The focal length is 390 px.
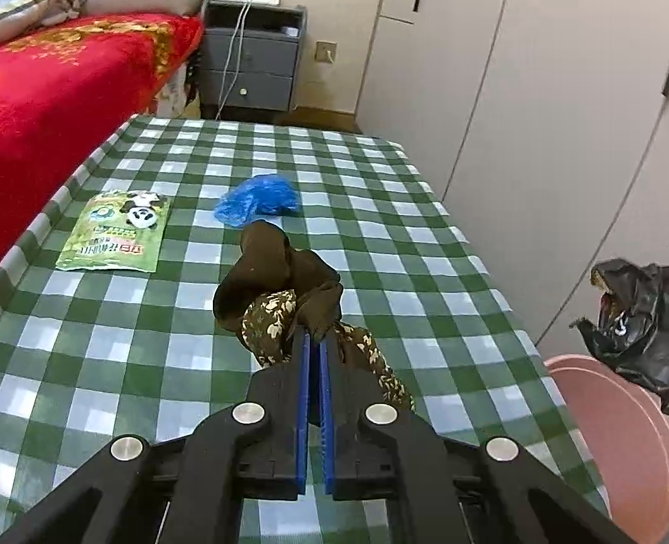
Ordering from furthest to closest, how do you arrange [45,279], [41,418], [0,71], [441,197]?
[441,197] > [0,71] > [45,279] > [41,418]

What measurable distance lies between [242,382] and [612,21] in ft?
2.11

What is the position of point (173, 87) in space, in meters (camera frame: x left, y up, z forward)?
(0.408, 0.464, 0.851)

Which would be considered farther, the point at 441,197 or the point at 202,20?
the point at 202,20

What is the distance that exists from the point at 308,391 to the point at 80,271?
11.37 inches

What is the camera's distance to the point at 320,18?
1344 mm

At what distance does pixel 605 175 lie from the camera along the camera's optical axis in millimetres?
438

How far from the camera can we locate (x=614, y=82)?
39.4cm

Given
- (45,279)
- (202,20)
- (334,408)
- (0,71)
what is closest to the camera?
(334,408)

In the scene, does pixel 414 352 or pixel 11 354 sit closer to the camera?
pixel 11 354

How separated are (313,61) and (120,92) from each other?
1.15 metres

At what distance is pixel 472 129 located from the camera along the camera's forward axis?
0.77m

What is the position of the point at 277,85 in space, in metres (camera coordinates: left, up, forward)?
(0.185, 0.615, 1.176)

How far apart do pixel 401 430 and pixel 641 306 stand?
131 millimetres

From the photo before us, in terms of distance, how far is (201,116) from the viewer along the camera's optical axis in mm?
1182

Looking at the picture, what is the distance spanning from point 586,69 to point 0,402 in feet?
2.52

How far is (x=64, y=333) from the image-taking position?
0.777ft

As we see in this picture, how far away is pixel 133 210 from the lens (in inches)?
13.99

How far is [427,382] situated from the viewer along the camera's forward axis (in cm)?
28.3

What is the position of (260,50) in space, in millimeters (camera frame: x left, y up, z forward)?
(233, 708, 1091)

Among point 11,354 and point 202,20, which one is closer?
point 11,354

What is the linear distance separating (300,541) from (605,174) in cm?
55.0

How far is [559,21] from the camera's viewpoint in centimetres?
47.2
